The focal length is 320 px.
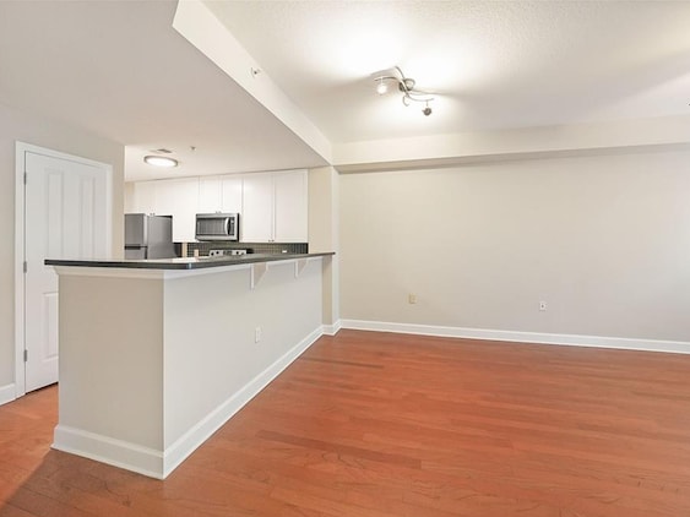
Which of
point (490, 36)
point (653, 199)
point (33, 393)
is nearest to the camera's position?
point (490, 36)

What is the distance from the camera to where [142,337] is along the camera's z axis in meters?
1.68

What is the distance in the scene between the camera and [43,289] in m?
2.65

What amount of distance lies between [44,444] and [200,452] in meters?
0.98

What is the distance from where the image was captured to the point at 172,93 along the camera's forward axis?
2.21 meters

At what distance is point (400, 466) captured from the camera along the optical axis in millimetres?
1742

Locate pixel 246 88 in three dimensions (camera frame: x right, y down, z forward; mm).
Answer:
(-675, -1167, 2185)

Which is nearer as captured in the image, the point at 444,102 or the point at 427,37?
the point at 427,37

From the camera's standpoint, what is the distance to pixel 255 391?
256 centimetres

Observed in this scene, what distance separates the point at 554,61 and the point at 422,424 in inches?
109

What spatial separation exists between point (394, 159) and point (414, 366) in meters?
2.50

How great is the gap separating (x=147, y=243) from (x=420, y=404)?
13.9ft

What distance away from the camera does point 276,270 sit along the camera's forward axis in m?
2.98

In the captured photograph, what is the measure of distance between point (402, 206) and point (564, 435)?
10.1 ft

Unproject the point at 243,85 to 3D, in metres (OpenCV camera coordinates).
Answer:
(-0.69, -1.17, 2.14)

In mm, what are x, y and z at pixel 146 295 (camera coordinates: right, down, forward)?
(-1047, 198, 1666)

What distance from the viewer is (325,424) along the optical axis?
2.14 m

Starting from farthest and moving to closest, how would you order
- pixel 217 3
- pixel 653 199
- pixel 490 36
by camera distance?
pixel 653 199
pixel 490 36
pixel 217 3

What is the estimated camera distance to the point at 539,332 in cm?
401

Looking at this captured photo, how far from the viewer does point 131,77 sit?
2.00m

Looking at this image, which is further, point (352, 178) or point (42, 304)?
point (352, 178)

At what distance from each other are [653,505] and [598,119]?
3.54 metres
